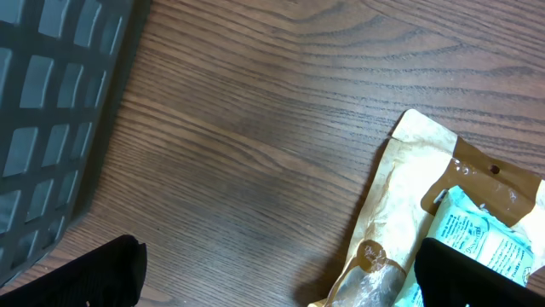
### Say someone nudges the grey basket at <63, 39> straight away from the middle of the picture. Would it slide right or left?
Left

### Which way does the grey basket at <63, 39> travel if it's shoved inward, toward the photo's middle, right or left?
Right

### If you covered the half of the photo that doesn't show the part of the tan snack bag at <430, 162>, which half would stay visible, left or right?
Right

